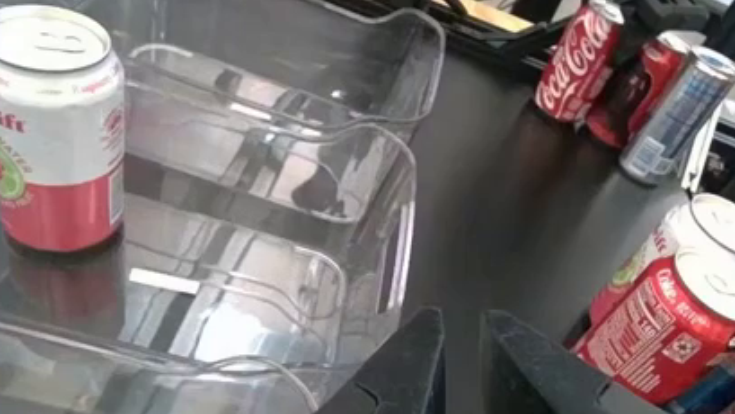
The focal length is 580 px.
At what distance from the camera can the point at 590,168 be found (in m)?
0.614

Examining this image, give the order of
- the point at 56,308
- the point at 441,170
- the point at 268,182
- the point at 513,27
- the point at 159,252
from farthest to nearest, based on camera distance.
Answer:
the point at 513,27, the point at 441,170, the point at 268,182, the point at 159,252, the point at 56,308

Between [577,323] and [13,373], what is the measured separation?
0.370 m

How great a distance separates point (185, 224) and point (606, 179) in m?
0.434

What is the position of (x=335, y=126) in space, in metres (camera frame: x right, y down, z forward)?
(-0.026, -0.067, 0.497)

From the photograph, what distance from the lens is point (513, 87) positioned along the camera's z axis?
692mm

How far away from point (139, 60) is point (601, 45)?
0.455m

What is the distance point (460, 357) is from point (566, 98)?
385 mm

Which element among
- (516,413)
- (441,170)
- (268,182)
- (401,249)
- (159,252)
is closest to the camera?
(516,413)

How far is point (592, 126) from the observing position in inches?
26.11

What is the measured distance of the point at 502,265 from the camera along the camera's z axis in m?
0.464

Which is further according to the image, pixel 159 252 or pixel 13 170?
pixel 159 252

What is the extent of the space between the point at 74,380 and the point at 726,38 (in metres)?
0.728

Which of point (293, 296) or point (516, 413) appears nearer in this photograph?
point (516, 413)

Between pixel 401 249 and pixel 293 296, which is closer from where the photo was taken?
pixel 401 249

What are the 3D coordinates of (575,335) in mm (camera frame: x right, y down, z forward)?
(160, 98, 431)

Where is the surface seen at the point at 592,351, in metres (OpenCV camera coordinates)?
(0.145, 0.093, 0.362)

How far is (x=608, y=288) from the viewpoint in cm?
40.6

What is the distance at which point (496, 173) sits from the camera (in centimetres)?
55.5

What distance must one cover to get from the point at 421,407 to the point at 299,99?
19.72 inches

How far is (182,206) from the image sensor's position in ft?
1.352

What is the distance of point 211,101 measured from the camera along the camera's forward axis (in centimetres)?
49.8

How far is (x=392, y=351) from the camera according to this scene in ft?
0.272
